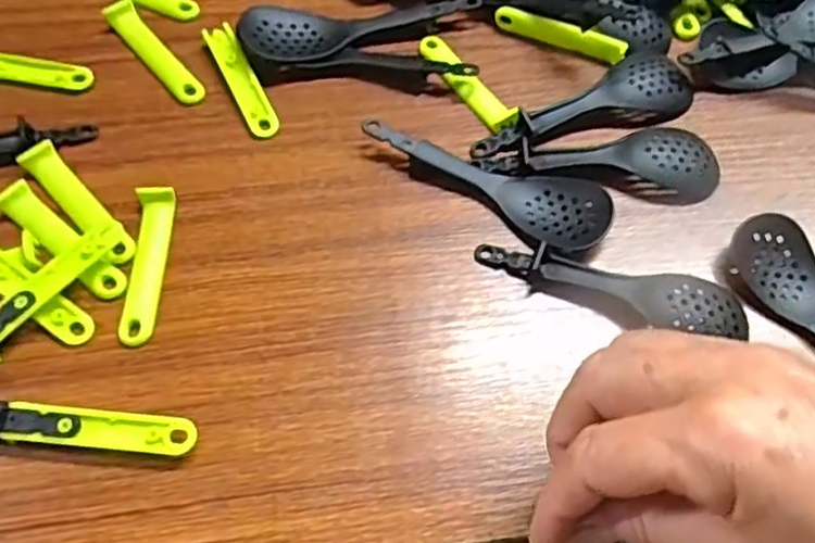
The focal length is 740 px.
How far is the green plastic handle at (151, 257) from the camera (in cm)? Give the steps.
Edges: (157, 187), (135, 347)
True span: about 7.5 cm
Span in pixels = sqrt((157 - 135)^2 + (347 - 187)^2) = 162 px
Distance from the camera = focal length * true span / span in pixels = 740 * 7.5 / 162 = 34.3 cm
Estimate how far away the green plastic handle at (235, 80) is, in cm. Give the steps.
Edges: (214, 27), (271, 137)
True span: about 6.6 cm
Span in pixels = sqrt((271 - 214)^2 + (137 - 27)^2) = 124 px
Distance from the camera = focal length * true span / span in pixels = 740 * 6.6 / 124 = 39.4 cm
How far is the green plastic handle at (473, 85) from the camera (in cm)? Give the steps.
Edges: (422, 38), (510, 126)
True span: about 6.7 cm
Span in pixels = sqrt((510 - 422)^2 + (126 - 38)^2) = 124 px
Distance from the camera = focal length * true span / span in pixels = 740 * 6.7 / 124 = 40.0 cm
